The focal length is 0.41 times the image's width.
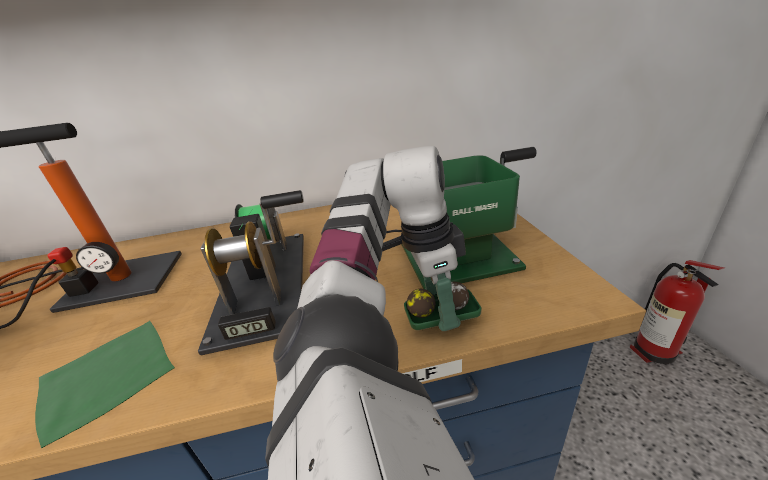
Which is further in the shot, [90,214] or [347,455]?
[90,214]

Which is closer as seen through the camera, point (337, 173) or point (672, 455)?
point (337, 173)

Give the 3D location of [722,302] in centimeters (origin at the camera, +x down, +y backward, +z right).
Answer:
(26.3, -140.3, 142.3)

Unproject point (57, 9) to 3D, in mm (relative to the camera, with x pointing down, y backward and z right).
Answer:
(-472, -684, -669)

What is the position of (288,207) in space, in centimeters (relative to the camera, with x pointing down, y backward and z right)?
(-9.5, -97.9, -28.0)

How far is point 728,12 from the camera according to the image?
37.70 inches

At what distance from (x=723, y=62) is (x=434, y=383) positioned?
1329 millimetres

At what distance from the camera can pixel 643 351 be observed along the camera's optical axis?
145.2 cm

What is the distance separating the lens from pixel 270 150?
89.4cm

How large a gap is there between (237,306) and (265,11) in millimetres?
651

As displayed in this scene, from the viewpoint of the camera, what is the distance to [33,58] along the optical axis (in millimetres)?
713

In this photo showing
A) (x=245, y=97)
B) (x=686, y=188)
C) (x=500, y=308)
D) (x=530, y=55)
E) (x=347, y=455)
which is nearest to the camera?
(x=347, y=455)

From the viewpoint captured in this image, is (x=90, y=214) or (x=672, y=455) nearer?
(x=90, y=214)

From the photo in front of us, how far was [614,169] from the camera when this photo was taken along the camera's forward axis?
44.85 inches

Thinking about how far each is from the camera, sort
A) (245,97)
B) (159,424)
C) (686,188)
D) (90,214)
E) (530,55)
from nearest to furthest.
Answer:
(159,424) < (90,214) < (245,97) < (530,55) < (686,188)

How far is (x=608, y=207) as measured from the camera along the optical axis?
1213 mm

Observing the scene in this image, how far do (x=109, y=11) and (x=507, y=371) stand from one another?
107.0 centimetres

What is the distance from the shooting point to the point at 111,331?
600mm

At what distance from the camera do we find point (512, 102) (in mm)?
960

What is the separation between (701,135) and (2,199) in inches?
81.56

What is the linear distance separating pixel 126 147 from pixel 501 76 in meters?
0.990

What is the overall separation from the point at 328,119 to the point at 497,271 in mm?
585

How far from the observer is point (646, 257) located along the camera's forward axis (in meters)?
1.378
